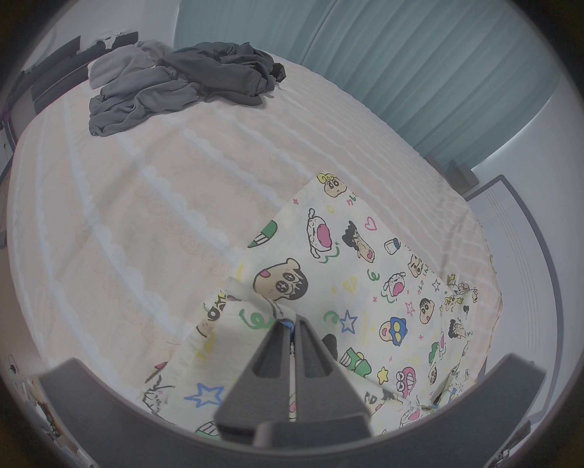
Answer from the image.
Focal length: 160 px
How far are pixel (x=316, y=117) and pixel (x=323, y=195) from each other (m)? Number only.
0.284
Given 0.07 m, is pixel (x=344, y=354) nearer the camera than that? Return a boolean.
False
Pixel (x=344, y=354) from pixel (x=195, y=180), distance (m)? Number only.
0.239
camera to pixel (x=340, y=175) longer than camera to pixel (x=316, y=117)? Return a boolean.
False
